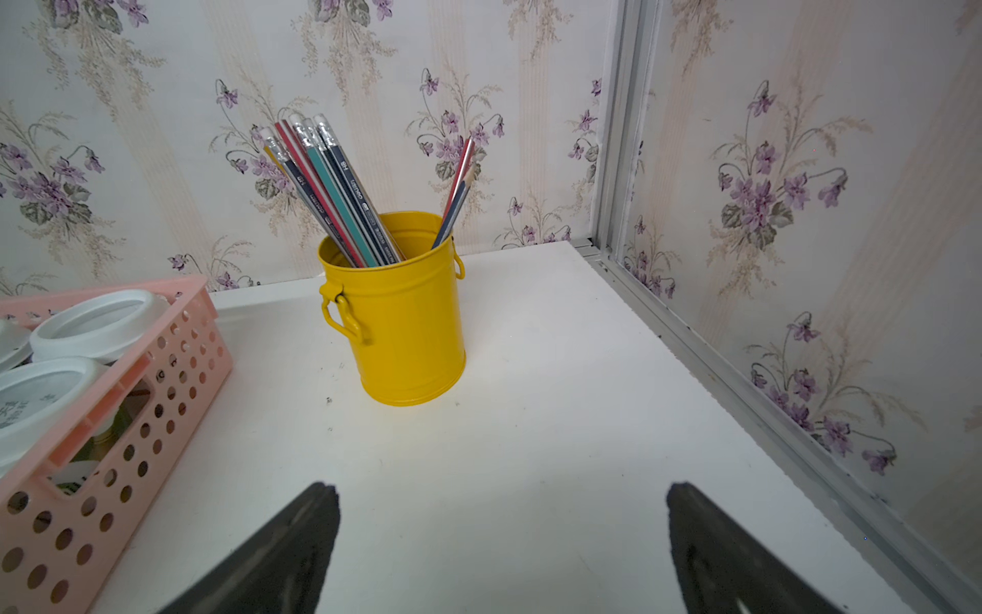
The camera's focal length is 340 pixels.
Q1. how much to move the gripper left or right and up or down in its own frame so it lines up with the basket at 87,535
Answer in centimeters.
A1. left: 20.5, down: 8.6

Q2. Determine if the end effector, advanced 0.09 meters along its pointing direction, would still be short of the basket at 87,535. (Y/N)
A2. N

